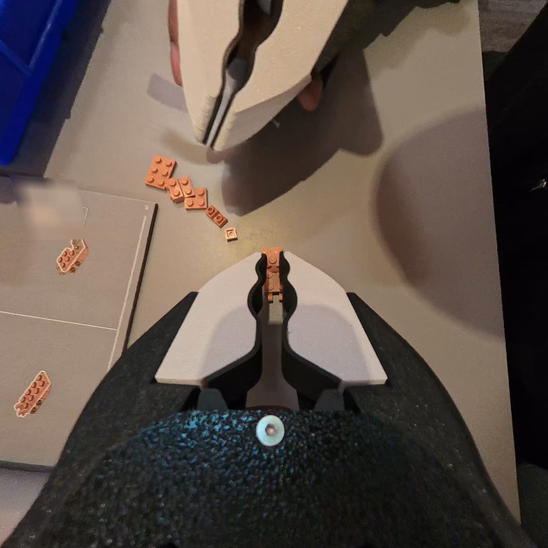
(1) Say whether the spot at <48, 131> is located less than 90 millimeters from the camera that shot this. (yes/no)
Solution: No.
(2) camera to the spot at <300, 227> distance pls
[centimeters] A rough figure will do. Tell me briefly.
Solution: In camera coordinates, the spot at <300, 227> has a depth of 18 centimeters.
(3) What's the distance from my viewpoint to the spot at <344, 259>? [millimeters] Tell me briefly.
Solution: The distance from the camera to the spot at <344, 259> is 176 millimeters.
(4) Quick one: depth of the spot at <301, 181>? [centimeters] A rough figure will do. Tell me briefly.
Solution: From where the picture was taken, the spot at <301, 181> is about 18 centimeters away.
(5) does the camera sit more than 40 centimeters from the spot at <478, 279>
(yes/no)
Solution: No.
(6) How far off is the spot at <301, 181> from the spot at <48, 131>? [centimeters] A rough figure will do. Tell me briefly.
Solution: The distance from the spot at <48, 131> to the spot at <301, 181> is 19 centimeters.
